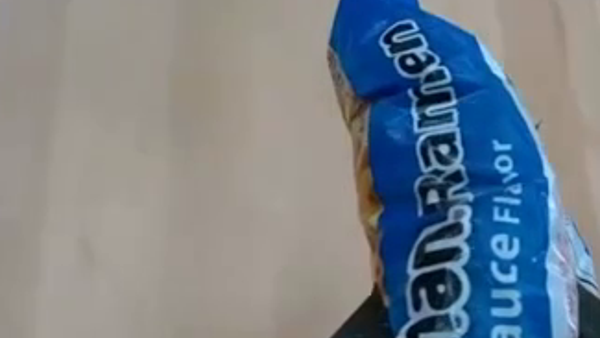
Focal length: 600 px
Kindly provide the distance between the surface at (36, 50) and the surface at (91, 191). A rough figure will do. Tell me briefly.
As the crow flies, the surface at (36, 50) to the surface at (91, 191) is 7 centimetres.
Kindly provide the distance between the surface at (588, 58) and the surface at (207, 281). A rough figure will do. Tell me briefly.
As the crow flies, the surface at (588, 58) to the surface at (207, 281) is 28 centimetres.
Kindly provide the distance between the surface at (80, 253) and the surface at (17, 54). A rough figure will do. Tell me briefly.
As the crow flies, the surface at (80, 253) to the surface at (17, 54) is 9 centimetres.
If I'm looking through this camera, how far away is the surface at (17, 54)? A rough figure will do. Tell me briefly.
The surface at (17, 54) appears at a camera distance of 28 centimetres.
